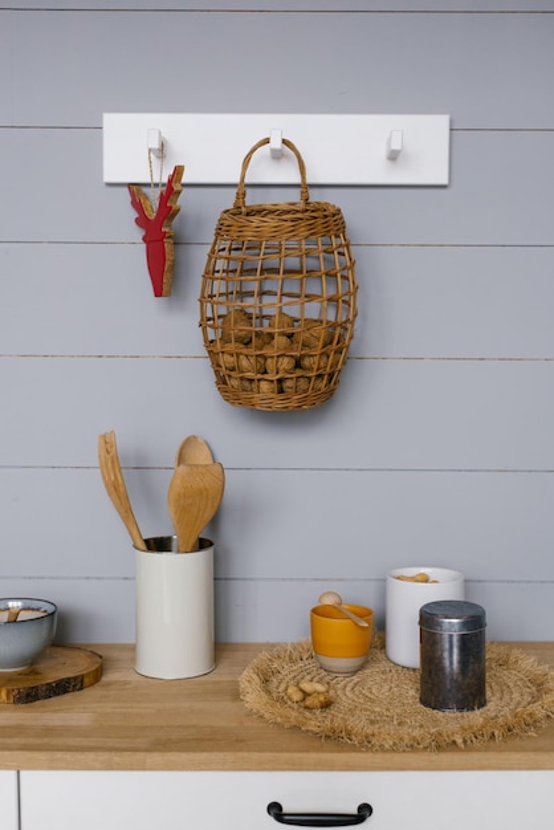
the white utensil holder at (174, 610) z-depth: 1.67 m
distance camera to the yellow ceramic cup at (341, 638): 1.64 m
sensor-to-canister lid at (452, 617) distance: 1.56 m
distance from camera to the hanging wicker basket at (277, 300): 1.67 m
camera depth of the metal tin canister at (452, 655): 1.55 m
the wooden spoon at (117, 485) depth from viewpoint: 1.69 m
camera-to-spot at pixel (35, 53) distance: 1.79 m
the metal tin canister at (452, 655)–the white utensil holder at (174, 610) distance: 0.35 m
